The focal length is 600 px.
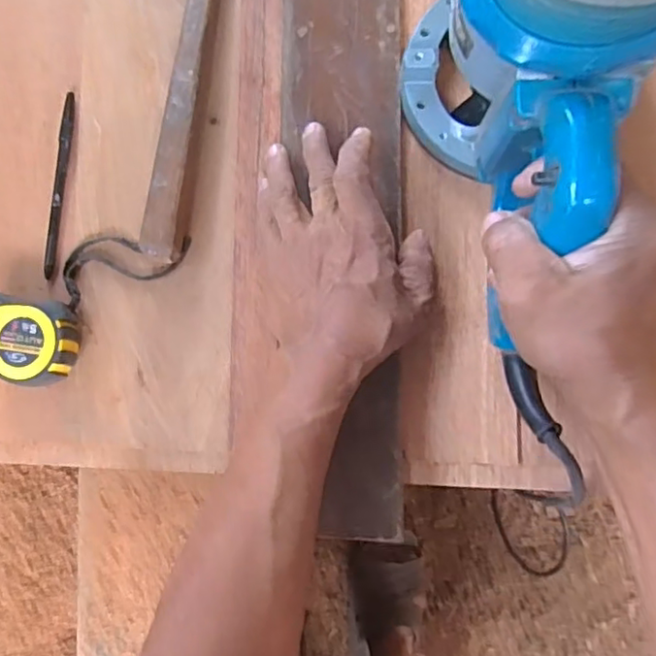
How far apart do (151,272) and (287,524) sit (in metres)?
0.218

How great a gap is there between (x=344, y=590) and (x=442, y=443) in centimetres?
72.7

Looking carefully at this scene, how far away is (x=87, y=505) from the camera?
0.472 meters

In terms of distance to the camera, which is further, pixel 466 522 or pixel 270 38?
pixel 466 522

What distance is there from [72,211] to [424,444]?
0.317 metres

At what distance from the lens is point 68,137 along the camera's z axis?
449 mm

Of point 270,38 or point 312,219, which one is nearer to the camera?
point 312,219

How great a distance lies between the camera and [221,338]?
1.447 feet

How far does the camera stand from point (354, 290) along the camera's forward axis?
1.271ft

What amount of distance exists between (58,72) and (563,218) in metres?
0.386

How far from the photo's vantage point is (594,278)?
1.046 ft

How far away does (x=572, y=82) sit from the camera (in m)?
0.344

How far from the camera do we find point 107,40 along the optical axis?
0.457 metres

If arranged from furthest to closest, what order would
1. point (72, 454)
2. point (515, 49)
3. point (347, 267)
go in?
point (72, 454)
point (347, 267)
point (515, 49)

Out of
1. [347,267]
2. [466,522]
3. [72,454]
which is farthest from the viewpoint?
[466,522]

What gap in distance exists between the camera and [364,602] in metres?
1.019

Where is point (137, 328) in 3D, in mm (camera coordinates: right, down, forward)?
(-149, 0, 438)

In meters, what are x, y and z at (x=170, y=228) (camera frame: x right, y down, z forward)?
(-0.117, -0.072, 0.417)

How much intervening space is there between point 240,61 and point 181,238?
0.148 meters

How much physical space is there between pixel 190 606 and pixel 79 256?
0.272 metres

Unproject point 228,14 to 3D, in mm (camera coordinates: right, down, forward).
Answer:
(-82, -246, 461)

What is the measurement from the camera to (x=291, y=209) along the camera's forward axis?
41.4 cm

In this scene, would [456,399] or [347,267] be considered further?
[456,399]
